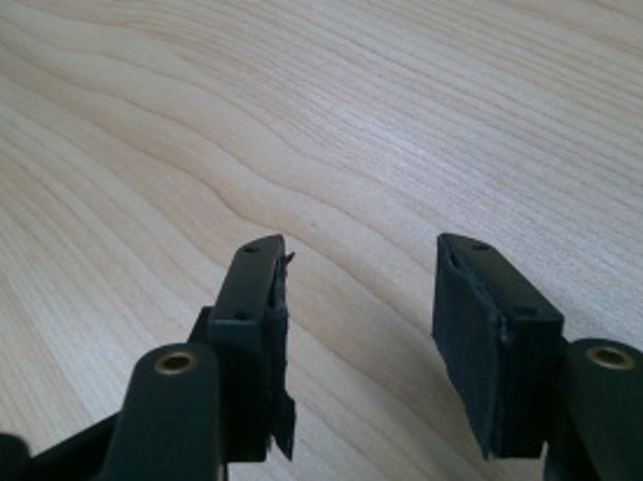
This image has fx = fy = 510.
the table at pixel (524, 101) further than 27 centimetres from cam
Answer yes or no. No
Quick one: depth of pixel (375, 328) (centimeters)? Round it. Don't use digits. Thirteen centimetres
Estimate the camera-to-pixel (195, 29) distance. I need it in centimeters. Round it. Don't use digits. Twenty centimetres
